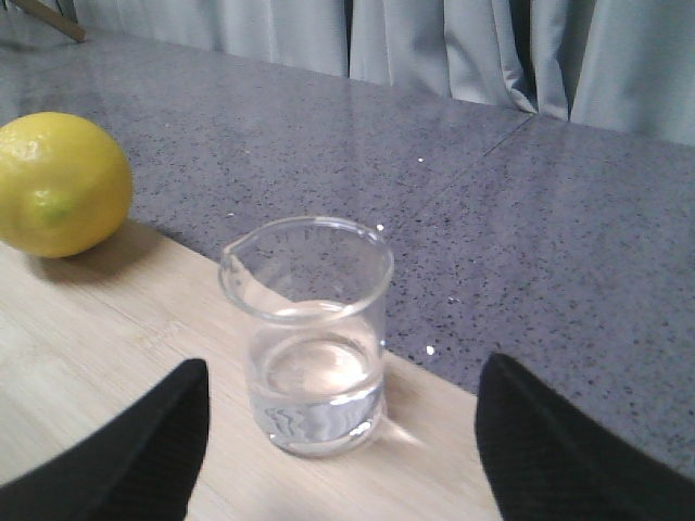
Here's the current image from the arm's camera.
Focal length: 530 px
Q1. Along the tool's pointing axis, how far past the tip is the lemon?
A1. Approximately 4.6 inches

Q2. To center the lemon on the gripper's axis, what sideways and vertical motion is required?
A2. Left 4.5 inches, up 0.9 inches

